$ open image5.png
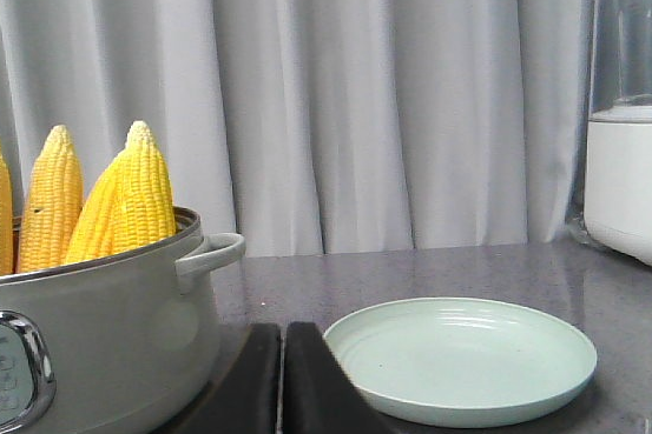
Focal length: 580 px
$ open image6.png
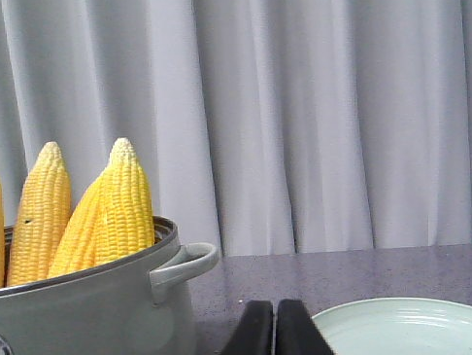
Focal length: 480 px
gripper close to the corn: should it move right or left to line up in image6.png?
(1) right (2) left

(2)

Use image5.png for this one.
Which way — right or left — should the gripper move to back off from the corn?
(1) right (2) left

(1)

